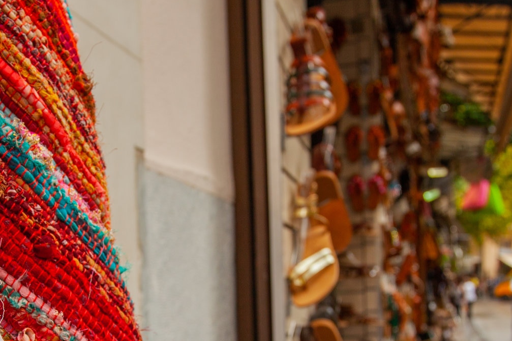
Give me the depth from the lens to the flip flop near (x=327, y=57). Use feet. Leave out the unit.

5

